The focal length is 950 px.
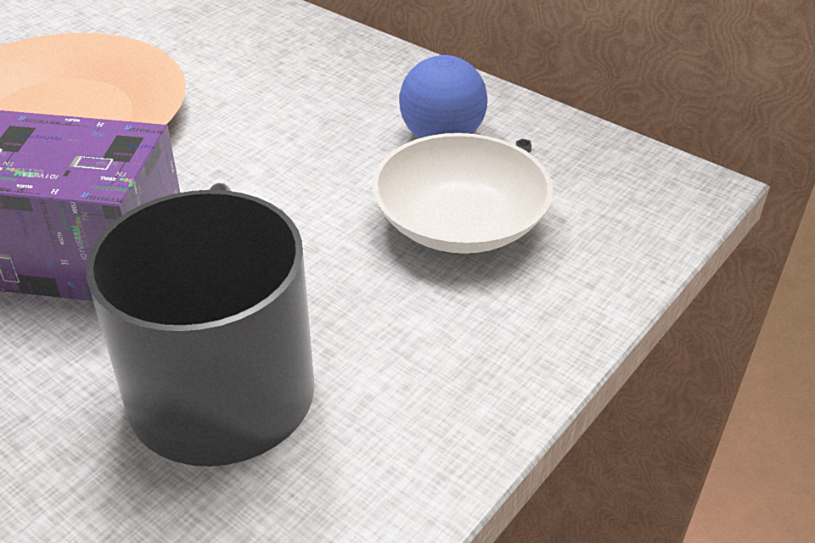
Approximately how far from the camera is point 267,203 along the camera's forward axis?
43.4 centimetres

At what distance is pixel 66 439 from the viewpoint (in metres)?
0.444

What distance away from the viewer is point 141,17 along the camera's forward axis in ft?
2.460

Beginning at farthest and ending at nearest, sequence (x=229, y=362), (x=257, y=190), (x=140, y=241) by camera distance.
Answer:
(x=257, y=190), (x=140, y=241), (x=229, y=362)

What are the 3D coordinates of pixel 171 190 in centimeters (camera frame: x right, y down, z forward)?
(-13.1, -4.5, 53.2)

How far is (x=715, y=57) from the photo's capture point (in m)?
0.641

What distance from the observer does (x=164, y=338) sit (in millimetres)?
377

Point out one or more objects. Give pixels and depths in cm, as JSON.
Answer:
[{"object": "ball", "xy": [442, 97], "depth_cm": 58.2}, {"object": "bowl", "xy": [462, 192], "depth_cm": 58.0}]

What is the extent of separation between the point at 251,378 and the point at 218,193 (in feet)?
0.298

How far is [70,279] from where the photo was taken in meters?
0.502

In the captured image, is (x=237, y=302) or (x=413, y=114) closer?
(x=237, y=302)

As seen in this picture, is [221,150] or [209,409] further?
[221,150]

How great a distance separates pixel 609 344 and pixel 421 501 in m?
0.137

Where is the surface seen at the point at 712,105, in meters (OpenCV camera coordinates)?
(0.212, -0.115, 0.662)

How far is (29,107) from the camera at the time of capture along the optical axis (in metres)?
0.645

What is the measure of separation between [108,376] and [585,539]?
711mm

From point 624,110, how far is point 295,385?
0.391 meters

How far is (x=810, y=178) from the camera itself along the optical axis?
645 millimetres
